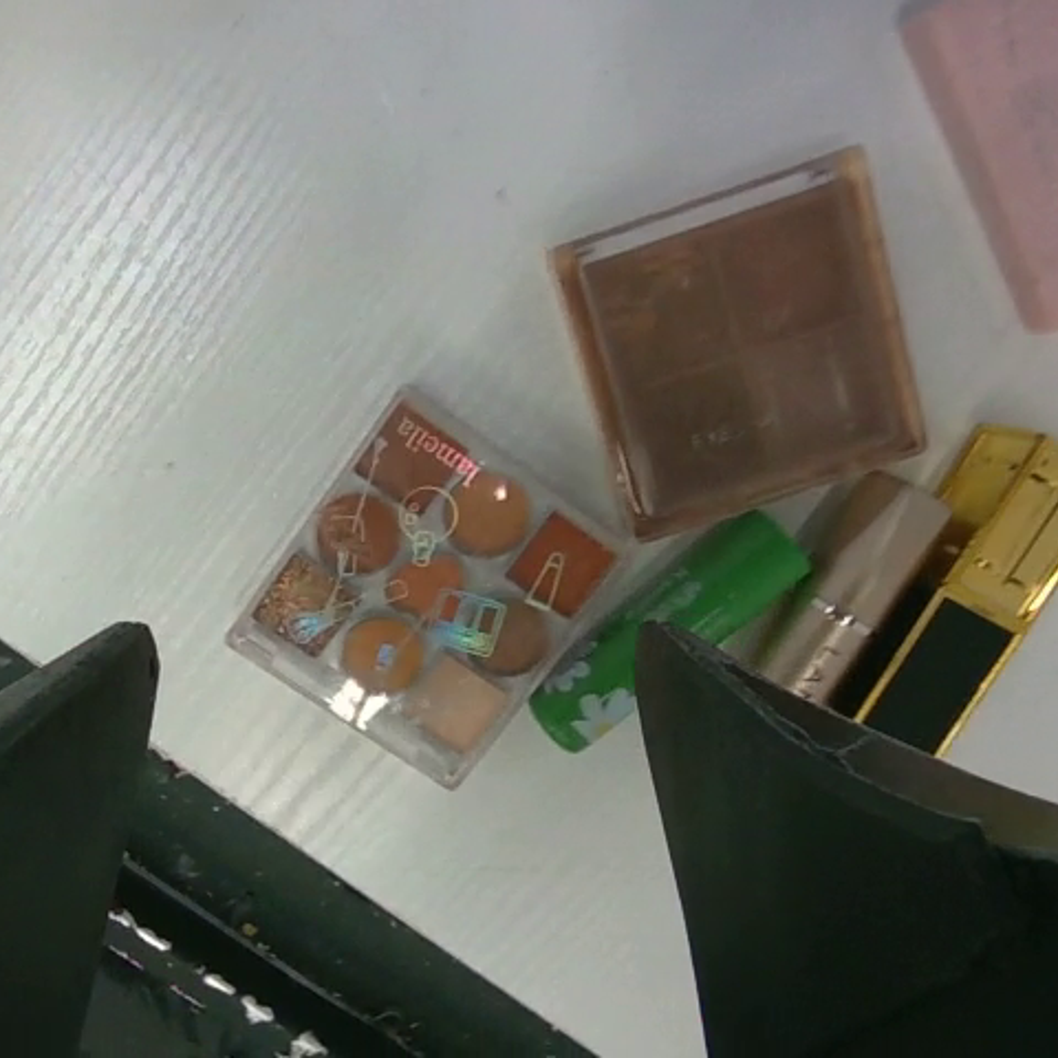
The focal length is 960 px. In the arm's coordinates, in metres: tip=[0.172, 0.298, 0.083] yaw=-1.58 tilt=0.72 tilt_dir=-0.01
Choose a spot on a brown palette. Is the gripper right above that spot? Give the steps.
Brown palette: pixel (435, 585)
Spot straight below the gripper: (394, 557)
Offset right in the image: about 0.009 m
Offset up in the image: about -0.006 m
Image right, in the arm's axes = (cos(yaw), sin(yaw)) = (cos(-1.58), sin(-1.58)) = (-0.009, -1.000)
Image up, in the arm's axes = (-sin(yaw), cos(yaw)) = (1.000, -0.009)
Move = offset right * image right + offset up * image up = 0.009 * (-0.009, -1.000) + (-0.006) * (1.000, -0.009) = (-0.006, -0.009) m
New position = tip + move = (0.172, 0.298) + (-0.006, -0.009) = (0.166, 0.289) m
Distance to move = sqrt((-0.006)^2 + (-0.009)^2) = 0.011 m
Lined up (within 0.02 m)? 0.011 < 0.02, so yes
